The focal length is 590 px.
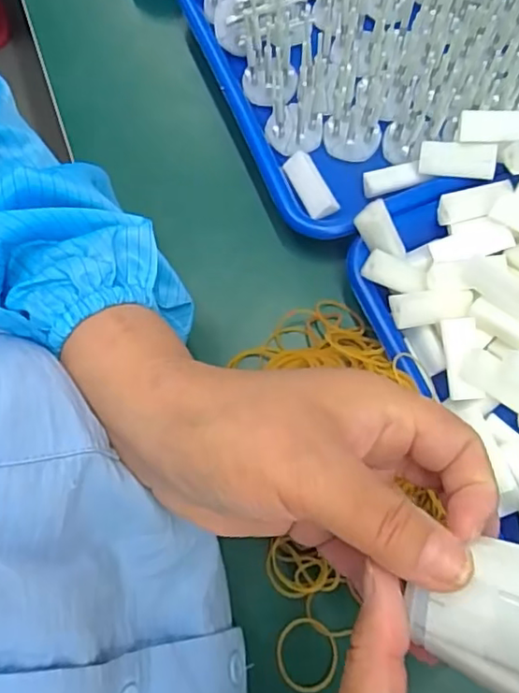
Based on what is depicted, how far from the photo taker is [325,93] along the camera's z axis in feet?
1.31

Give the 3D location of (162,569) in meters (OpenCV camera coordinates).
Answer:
(-0.042, 0.095, 0.266)

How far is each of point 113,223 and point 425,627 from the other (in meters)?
0.20

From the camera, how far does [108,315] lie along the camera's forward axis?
24.3 centimetres

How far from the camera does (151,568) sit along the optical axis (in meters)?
0.26

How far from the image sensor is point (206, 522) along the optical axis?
0.24 m

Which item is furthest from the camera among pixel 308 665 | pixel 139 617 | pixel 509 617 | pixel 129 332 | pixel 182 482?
pixel 308 665

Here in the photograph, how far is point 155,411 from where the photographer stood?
0.705 ft

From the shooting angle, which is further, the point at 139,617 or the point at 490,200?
the point at 490,200

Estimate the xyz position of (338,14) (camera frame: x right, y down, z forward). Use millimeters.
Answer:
(58, -244, 413)

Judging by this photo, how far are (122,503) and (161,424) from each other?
0.04m

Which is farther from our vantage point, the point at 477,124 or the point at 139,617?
the point at 477,124

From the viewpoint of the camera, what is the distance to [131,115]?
427 mm

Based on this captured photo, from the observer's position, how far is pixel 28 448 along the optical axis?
20.3 centimetres

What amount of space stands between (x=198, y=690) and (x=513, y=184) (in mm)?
313

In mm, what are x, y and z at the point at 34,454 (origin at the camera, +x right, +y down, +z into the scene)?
(-76, 35, 204)

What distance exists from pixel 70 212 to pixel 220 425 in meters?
0.13

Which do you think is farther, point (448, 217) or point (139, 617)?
point (448, 217)

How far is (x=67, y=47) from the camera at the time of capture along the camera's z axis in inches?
17.67

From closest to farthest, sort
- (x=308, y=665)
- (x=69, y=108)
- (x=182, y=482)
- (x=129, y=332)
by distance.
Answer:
(x=182, y=482), (x=129, y=332), (x=308, y=665), (x=69, y=108)

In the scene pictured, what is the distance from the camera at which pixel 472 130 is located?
0.35 m

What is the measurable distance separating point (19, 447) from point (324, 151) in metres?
0.28

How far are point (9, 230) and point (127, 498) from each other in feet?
0.40
